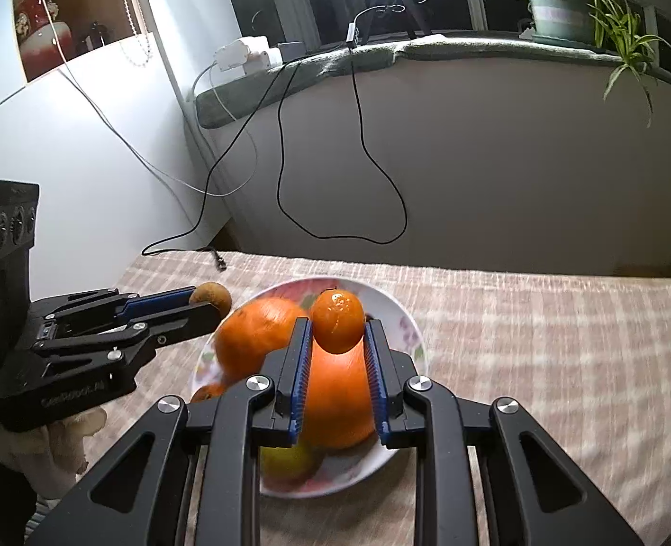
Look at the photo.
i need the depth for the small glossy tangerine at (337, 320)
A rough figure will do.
12cm.
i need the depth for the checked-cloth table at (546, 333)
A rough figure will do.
19cm.
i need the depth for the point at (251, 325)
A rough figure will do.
18cm.
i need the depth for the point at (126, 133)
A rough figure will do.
40cm.
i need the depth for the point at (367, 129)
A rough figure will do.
45cm.
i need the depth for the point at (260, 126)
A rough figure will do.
49cm.
